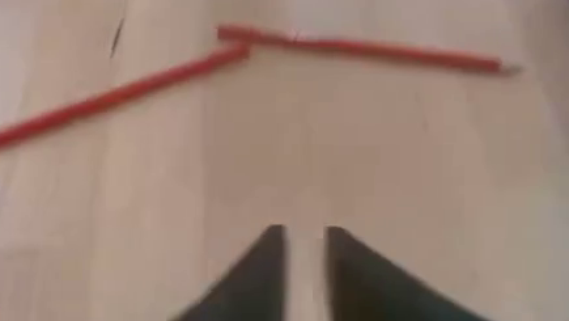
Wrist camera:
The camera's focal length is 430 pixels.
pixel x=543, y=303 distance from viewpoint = 0.184 m
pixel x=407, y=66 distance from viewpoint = 0.246 m
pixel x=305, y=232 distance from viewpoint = 0.193 m
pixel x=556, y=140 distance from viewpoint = 0.227 m
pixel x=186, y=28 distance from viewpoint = 0.249 m
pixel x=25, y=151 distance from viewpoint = 0.203 m
